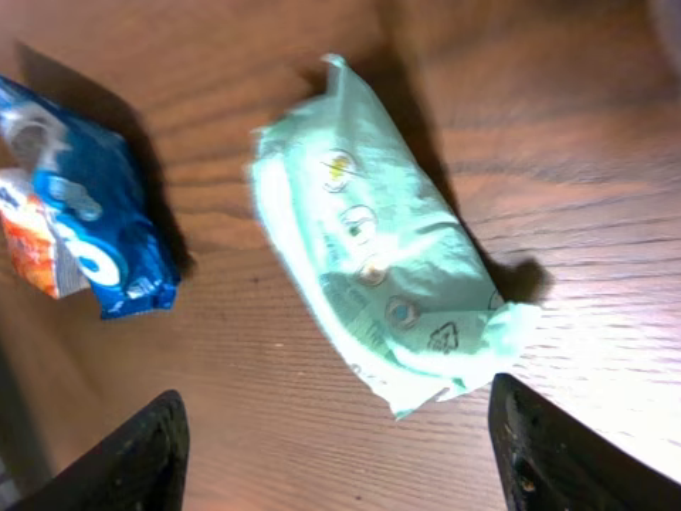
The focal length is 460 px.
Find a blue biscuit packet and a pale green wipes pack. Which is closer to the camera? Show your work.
Blue biscuit packet: at (75, 155), depth ≈ 21.5 cm
Pale green wipes pack: at (424, 332), depth ≈ 14.6 cm
Compare the depths: 14.6 < 21.5
Answer: pale green wipes pack
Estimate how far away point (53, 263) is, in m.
0.28
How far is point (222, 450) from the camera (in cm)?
29.6
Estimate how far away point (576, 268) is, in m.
0.14
